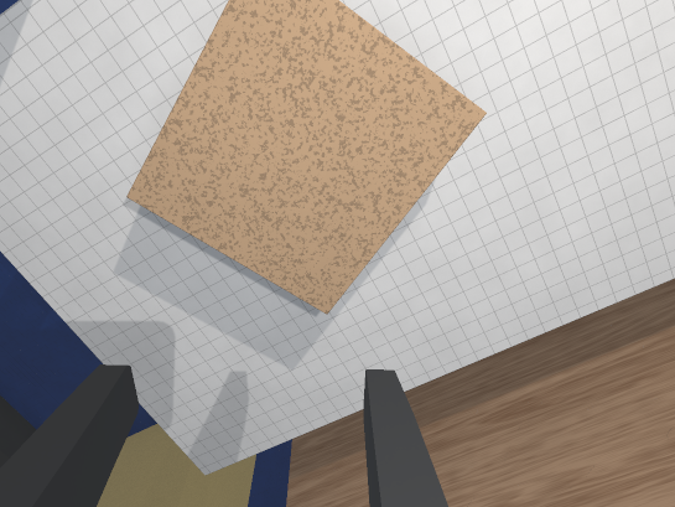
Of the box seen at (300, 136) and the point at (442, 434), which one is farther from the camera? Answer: The point at (442, 434) is the farther one.
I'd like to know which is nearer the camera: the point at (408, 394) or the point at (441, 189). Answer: The nearer one is the point at (441, 189).
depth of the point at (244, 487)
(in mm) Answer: The point at (244, 487) sits about 1493 mm away.
